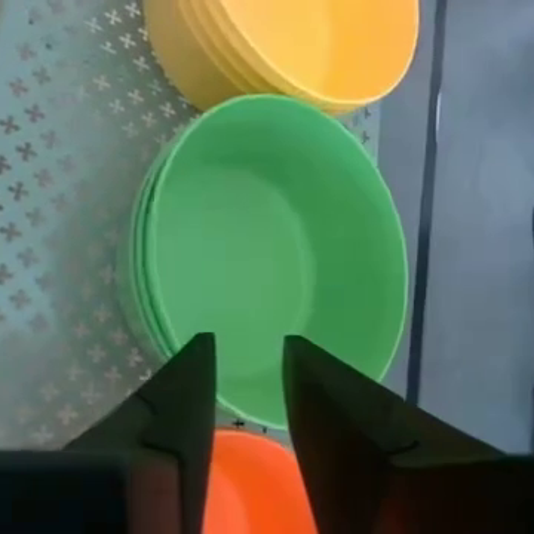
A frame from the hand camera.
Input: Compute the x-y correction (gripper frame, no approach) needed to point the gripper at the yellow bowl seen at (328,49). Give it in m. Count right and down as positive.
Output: (0.048, -0.074)
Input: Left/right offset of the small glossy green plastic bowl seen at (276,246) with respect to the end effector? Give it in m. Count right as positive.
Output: 0.021
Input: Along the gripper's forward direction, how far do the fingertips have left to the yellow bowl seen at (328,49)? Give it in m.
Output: 0.159
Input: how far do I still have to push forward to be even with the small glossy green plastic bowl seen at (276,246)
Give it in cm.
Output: 11.4
